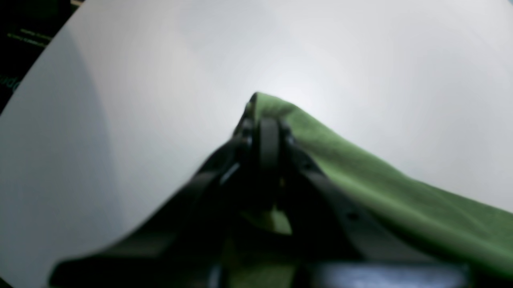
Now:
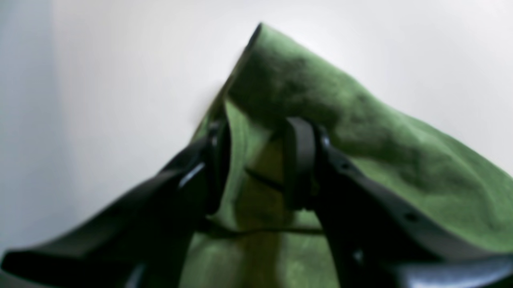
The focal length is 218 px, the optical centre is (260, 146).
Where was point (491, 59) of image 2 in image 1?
[434, 111]
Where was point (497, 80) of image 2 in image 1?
[441, 127]
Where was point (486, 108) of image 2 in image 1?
[432, 153]
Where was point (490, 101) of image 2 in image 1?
[435, 146]
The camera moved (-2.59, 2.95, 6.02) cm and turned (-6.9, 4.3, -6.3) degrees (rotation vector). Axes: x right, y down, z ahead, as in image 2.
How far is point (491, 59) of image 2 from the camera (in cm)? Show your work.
In image 1: (434, 111)
Lens distortion: too large to triangulate
Depth ≈ 19.1 cm
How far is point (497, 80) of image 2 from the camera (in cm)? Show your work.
In image 1: (441, 127)
Lens distortion: too large to triangulate
Depth ≈ 18.7 cm
